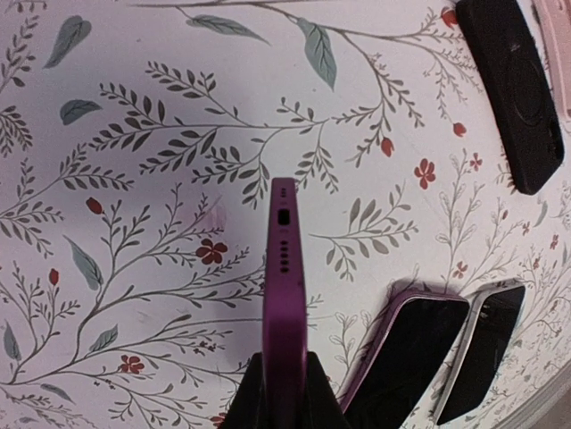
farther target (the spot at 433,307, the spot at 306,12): the spot at 433,307
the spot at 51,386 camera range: 5.6 in
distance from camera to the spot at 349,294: 6.7 in
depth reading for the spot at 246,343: 6.4 in
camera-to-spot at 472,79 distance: 6.3 in
